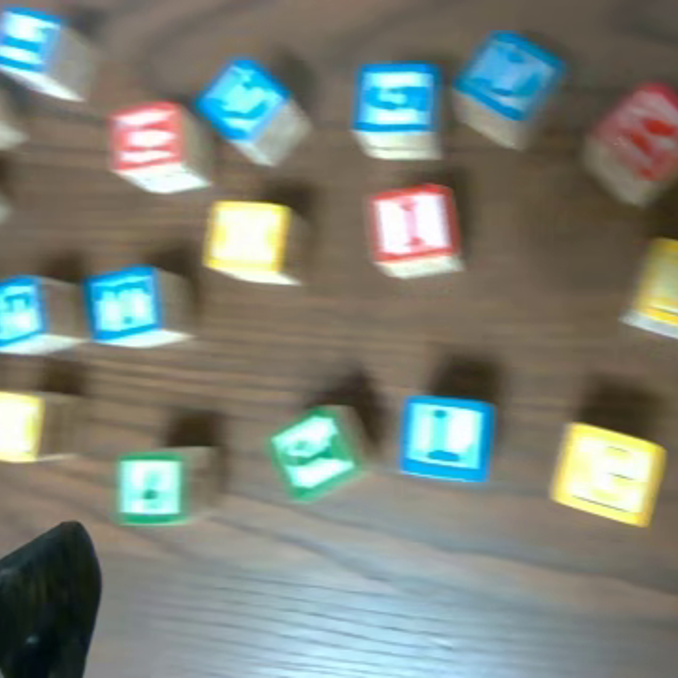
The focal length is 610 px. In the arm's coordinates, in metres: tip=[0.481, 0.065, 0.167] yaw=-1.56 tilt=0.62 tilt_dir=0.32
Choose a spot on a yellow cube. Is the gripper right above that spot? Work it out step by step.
Yellow cube: at (611, 464)
Going straight down, the gripper lands at: (473, 482)
Offset right in the picture ≈ 0.052 m
Offset up in the picture ≈ 0.009 m
Picture right, in the arm's axes = (cos(yaw), sin(yaw)) = (cos(-1.56), sin(-1.56)) = (0.011, -1.000)
Picture up, in the arm's axes = (-sin(yaw), cos(yaw)) = (1.000, 0.011)
Move = offset right × picture right + offset up × picture up = 0.052 × (0.011, -1.000) + 0.009 × (1.000, 0.011) = (0.010, -0.052) m
Target = tip + move = (0.481, 0.065) + (0.010, -0.052) = (0.491, 0.013) m
Length of the move = √(0.010² + (-0.052)²) = 0.053 m
Lined up (within 0.02 m)? 0.053 ≥ 0.02, so no
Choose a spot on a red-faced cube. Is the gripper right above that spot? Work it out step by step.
Red-faced cube: at (415, 219)
Going straight down, the gripper lands at: (473, 482)
Offset right in the picture ≈ -0.019 m
Offset up in the picture ≈ 0.106 m
Picture right, in the arm's axes = (cos(yaw), sin(yaw)) = (cos(-1.56), sin(-1.56)) = (0.011, -1.000)
Picture up, in the arm's axes = (-sin(yaw), cos(yaw)) = (1.000, 0.011)
Move = offset right × picture right + offset up × picture up = -0.019 × (0.011, -1.000) + 0.106 × (1.000, 0.011) = (0.106, 0.020) m
Target = tip + move = (0.481, 0.065) + (0.106, 0.020) = (0.587, 0.085) m
Length of the move = √(0.106² + 0.020²) = 0.108 m
Lined up (within 0.02 m)? 0.108 ≥ 0.02, so no
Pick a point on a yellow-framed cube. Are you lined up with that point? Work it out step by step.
Yellow-framed cube: at (251, 251)
Going straight down, the gripper lands at: (473, 482)
Offset right in the picture ≈ -0.090 m
Offset up in the picture ≈ 0.097 m
Picture right, in the arm's axes = (cos(yaw), sin(yaw)) = (cos(-1.56), sin(-1.56)) = (0.011, -1.000)
Picture up, in the arm's axes = (-sin(yaw), cos(yaw)) = (1.000, 0.011)
Move = offset right × picture right + offset up × picture up = -0.090 × (0.011, -1.000) + 0.097 × (1.000, 0.011) = (0.096, 0.091) m
Target = tip + move = (0.481, 0.065) + (0.096, 0.091) = (0.577, 0.156) m
Length of the move = √(0.096² + 0.091²) = 0.132 m
Lined up (within 0.02 m)? 0.132 ≥ 0.02, so no
